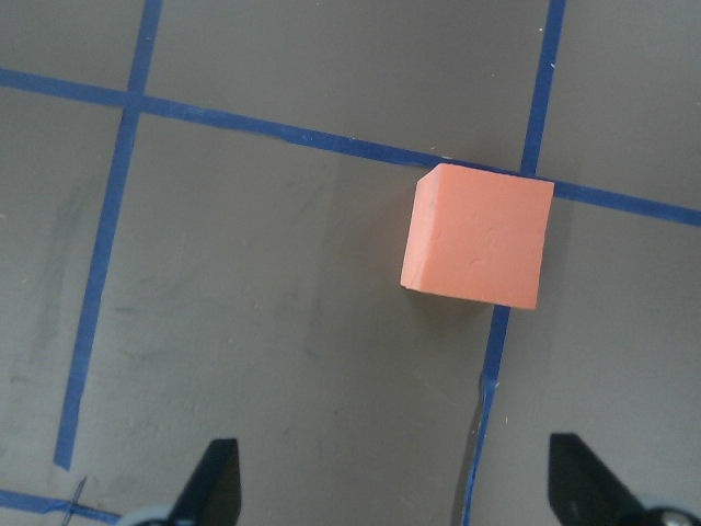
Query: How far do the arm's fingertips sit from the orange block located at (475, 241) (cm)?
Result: 11.8 centimeters
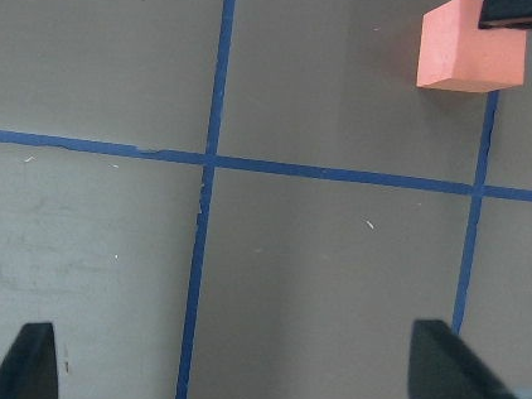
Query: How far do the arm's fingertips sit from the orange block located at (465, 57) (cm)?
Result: 37.8 centimeters
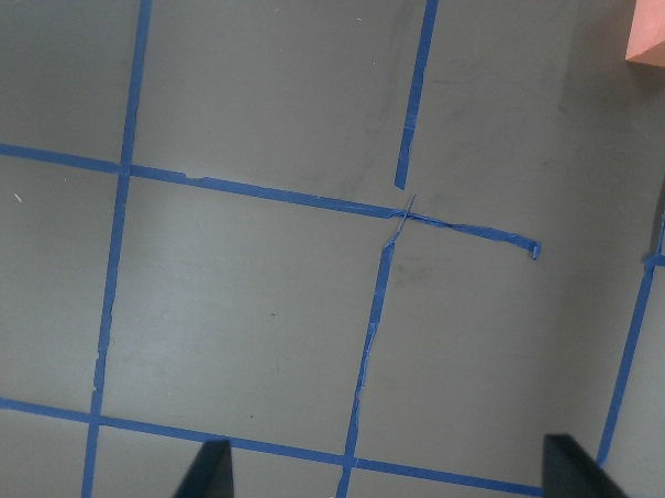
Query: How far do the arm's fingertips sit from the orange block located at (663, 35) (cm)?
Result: 39.8 centimeters
